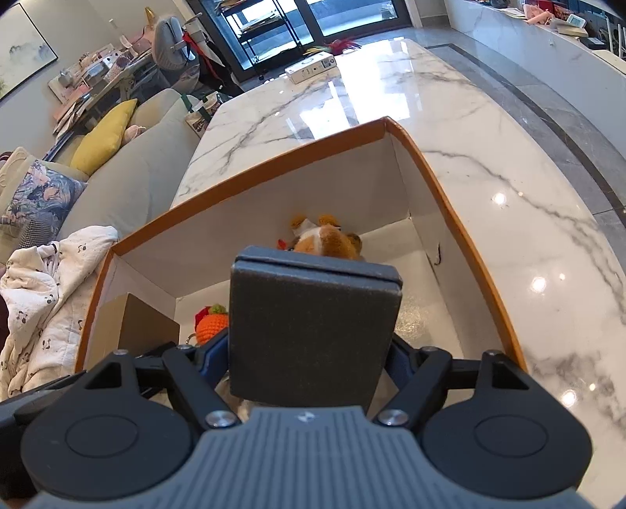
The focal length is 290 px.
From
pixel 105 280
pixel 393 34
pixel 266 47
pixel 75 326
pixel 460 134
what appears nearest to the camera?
pixel 105 280

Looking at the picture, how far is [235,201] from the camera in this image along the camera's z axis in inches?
9.33

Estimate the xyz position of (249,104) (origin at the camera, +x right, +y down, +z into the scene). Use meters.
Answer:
(-0.146, -0.402, 0.652)

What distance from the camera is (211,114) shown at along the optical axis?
1219mm

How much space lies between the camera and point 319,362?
0.346 feet

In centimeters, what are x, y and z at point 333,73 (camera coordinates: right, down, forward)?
(5.9, -44.4, 57.8)

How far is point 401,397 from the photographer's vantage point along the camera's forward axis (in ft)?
0.214

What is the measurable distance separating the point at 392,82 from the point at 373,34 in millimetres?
2324

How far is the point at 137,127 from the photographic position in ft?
3.722

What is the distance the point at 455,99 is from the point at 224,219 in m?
0.384

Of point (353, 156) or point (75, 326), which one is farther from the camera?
point (75, 326)

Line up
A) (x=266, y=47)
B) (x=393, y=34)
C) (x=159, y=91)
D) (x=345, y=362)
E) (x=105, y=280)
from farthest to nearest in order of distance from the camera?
(x=266, y=47) → (x=393, y=34) → (x=159, y=91) → (x=105, y=280) → (x=345, y=362)

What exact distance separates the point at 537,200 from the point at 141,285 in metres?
0.433

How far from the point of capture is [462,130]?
0.317m

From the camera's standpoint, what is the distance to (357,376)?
0.105m

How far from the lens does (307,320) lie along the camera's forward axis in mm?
102

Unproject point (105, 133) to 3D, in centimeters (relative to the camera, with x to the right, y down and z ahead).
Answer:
(-100.7, -64.8, 109.4)

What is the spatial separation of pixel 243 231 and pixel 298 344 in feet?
0.587

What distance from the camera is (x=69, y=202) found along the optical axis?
0.939 m

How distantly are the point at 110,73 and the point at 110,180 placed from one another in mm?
1133

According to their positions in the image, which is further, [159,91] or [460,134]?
[159,91]

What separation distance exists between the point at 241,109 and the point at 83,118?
148.9 centimetres

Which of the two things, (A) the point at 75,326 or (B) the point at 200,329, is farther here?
(A) the point at 75,326
